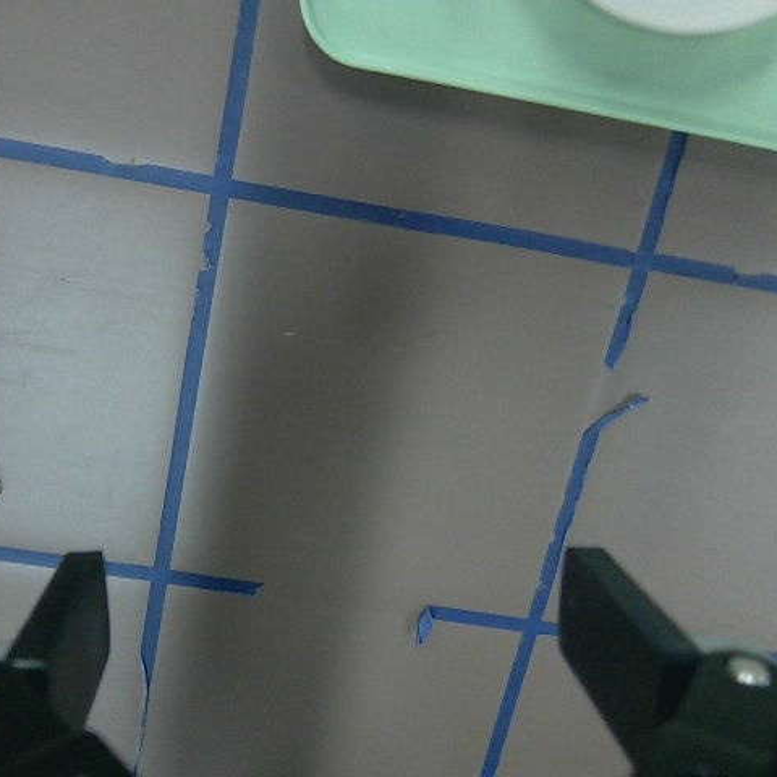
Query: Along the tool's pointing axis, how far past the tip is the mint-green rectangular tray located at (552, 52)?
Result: Close to 0.268 m.
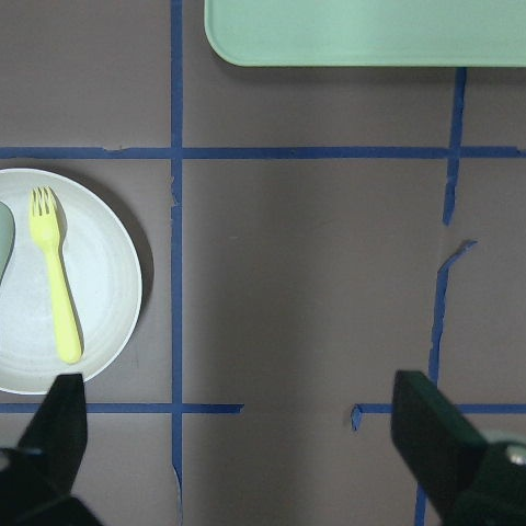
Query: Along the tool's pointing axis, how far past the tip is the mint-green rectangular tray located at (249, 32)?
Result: Close to 0.299 m.
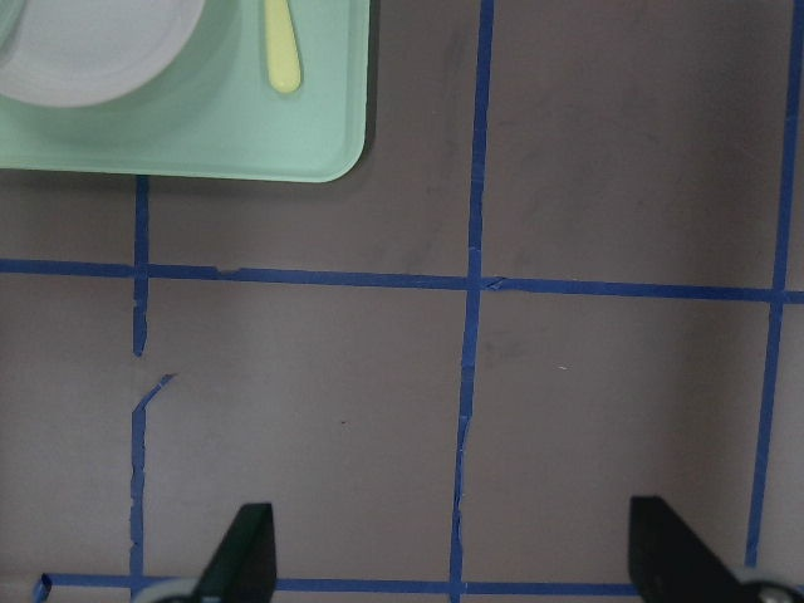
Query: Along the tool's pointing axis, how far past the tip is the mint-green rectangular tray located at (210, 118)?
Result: Close to 0.267 m.
